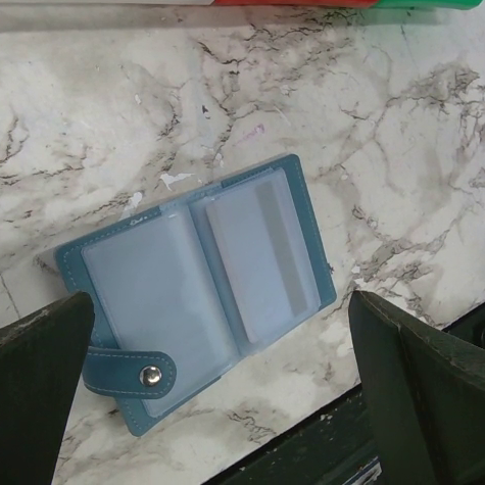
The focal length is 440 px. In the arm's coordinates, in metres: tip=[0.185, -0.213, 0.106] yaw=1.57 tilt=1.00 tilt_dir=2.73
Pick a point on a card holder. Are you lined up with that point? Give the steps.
Card holder: pixel (144, 291)
Spot straight below the gripper: (137, 284)
Error right in the image ≈ 0.004 m
Error up in the image ≈ -0.003 m
Image right, in the arm's axes = (cos(yaw), sin(yaw)) = (cos(1.57), sin(1.57)) = (0.001, 1.000)
Image up, in the arm's axes = (-sin(yaw), cos(yaw)) = (-1.000, 0.001)
Move = error right · image right + error up · image up = 0.004 · (0.001, 1.000) + (-0.003) · (-1.000, 0.001) = (0.003, 0.004) m
New position = tip + move = (0.185, -0.213) + (0.003, 0.004) = (0.188, -0.209) m
Distance to move = √(0.003² + 0.004²) = 0.005 m
Lined up (within 0.02 m)? 0.005 < 0.02, so yes
